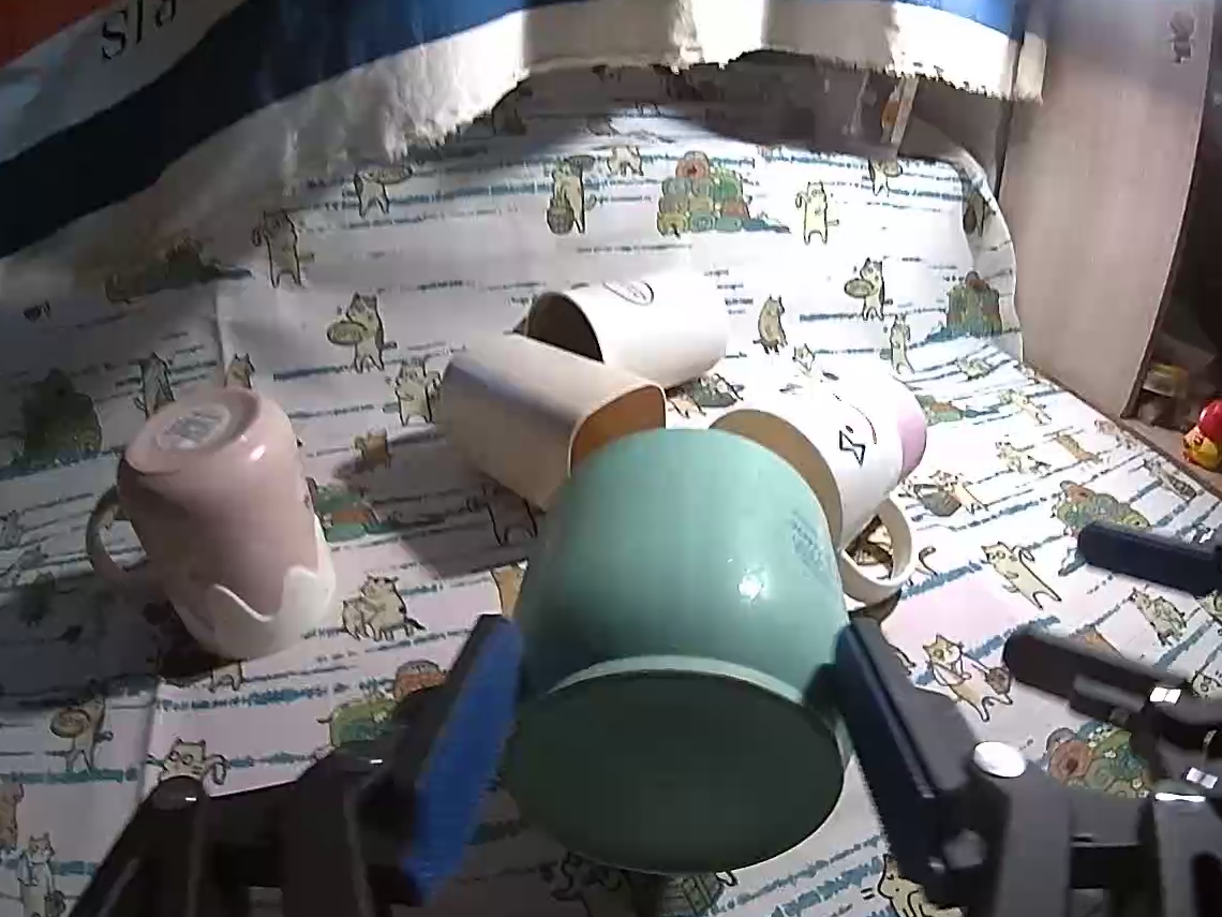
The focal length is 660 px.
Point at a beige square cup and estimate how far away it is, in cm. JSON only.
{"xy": [527, 408], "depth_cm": 29.5}
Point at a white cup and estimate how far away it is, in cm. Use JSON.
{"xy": [659, 325], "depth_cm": 38.4}
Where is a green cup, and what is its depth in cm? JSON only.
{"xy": [676, 611], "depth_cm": 11.6}
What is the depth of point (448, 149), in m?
0.393
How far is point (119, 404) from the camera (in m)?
0.330
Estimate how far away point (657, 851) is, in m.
0.127
